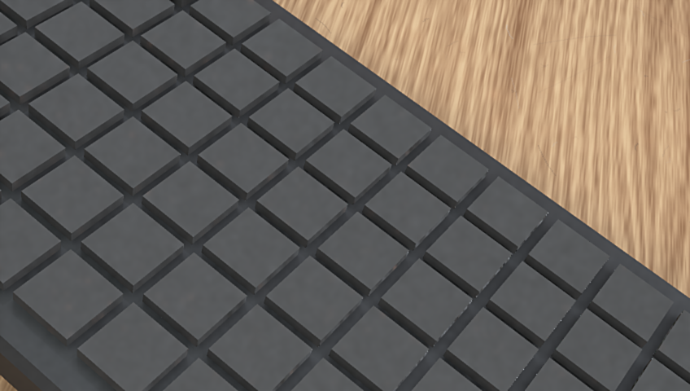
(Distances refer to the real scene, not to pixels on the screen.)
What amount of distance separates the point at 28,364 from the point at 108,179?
51mm

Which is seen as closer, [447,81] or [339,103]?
[339,103]

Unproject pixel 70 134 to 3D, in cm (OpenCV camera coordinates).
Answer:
(-6.5, -1.4, 24.2)

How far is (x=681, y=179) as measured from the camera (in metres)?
0.31

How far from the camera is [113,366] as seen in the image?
0.679 feet

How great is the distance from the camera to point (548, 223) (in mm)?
264

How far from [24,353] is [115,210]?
0.04 m

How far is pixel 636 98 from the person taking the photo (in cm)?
32.6

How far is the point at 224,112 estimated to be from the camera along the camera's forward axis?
0.845 feet

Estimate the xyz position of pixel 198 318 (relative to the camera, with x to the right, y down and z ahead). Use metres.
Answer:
(-0.032, 0.027, 0.218)

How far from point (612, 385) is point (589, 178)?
0.08 m

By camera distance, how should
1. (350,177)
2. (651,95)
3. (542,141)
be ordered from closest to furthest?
1. (350,177)
2. (542,141)
3. (651,95)

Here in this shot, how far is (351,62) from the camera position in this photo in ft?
0.93

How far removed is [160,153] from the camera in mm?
244

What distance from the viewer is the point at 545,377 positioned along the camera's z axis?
230 millimetres

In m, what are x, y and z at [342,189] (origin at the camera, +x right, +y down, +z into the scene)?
(-0.001, -0.002, 0.251)

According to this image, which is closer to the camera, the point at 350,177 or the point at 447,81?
the point at 350,177

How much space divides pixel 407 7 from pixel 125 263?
0.15 meters

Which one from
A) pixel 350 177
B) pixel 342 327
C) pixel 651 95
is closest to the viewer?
pixel 342 327

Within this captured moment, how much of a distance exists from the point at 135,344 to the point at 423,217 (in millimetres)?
79

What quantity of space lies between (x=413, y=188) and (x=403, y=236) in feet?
0.05

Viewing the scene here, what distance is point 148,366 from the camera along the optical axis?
0.21 meters
